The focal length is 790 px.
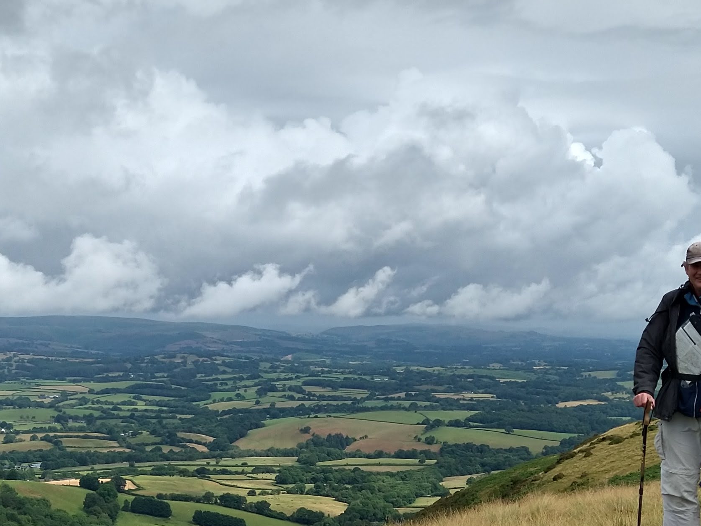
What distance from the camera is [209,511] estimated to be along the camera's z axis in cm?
7330

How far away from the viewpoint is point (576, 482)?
24662 millimetres

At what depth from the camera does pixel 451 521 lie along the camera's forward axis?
13.3 meters

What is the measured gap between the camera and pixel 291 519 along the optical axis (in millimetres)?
69942

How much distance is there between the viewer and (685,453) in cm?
685

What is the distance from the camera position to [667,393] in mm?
6863

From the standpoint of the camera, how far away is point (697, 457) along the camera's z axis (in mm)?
6850
